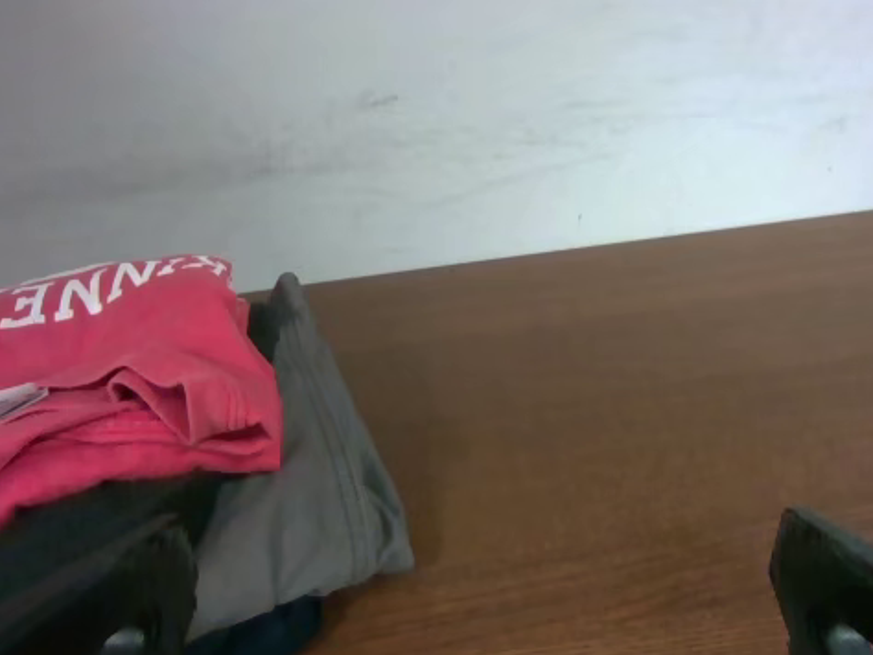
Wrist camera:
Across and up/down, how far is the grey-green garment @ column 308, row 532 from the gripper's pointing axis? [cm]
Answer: Left: 7.7 centimetres, then down: 11.8 centimetres
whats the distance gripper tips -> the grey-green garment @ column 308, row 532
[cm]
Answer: About 18.5 centimetres
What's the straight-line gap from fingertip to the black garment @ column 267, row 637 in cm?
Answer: About 20.4 centimetres
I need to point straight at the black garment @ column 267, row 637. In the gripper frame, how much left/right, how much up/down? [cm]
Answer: Left: 9.2 centimetres, then down: 15.3 centimetres
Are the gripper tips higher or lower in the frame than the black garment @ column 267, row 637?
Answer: Higher
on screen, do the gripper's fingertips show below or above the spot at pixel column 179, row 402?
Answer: Below
